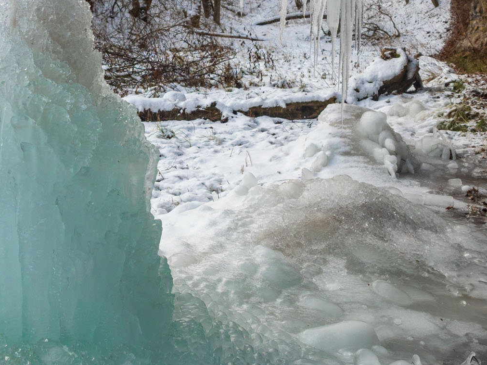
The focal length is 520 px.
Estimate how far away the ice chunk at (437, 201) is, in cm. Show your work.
Edge pixels: (423, 199), (454, 203)
Actual size ≈ 23.1 cm
Size in pixels = sqrt((454 - 423)^2 + (203 - 199)^2) = 31 px
Distance = focal length * actual size / size in pixels = 520 * 23.1 / 31 = 387.5 cm
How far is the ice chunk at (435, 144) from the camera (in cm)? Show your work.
Edge pixels: (414, 143), (456, 153)
Actual size ≈ 40.6 cm
Size in pixels = sqrt((456 - 414)^2 + (153 - 143)^2) = 43 px
Distance = focal length * actual size / size in pixels = 520 * 40.6 / 43 = 491.0 cm
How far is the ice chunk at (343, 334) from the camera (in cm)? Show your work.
Edge pixels: (300, 341), (375, 332)
Actual size ≈ 33.2 cm
Size in pixels = sqrt((375 - 300)^2 + (341 - 332)^2) = 76 px
Distance = focal length * actual size / size in pixels = 520 * 33.2 / 76 = 227.2 cm
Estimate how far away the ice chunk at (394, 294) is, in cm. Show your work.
Edge pixels: (372, 282), (411, 303)
Actual size ≈ 23.0 cm
Size in pixels = sqrt((411 - 372)^2 + (303 - 282)^2) = 44 px
Distance = focal length * actual size / size in pixels = 520 * 23.0 / 44 = 271.8 cm
